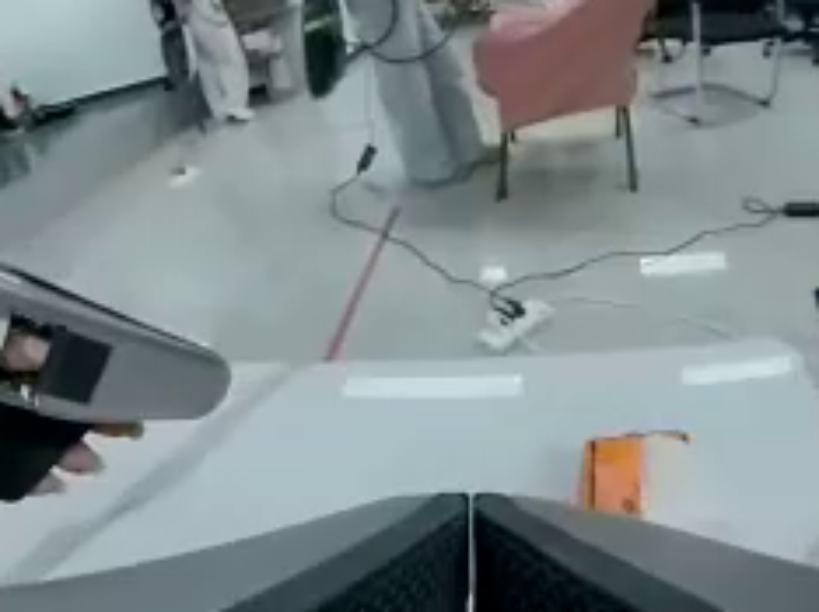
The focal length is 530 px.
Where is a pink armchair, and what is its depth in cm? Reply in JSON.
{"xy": [561, 57], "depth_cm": 166.9}
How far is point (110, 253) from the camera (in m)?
2.096
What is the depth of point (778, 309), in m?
1.205
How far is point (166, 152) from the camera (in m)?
3.342
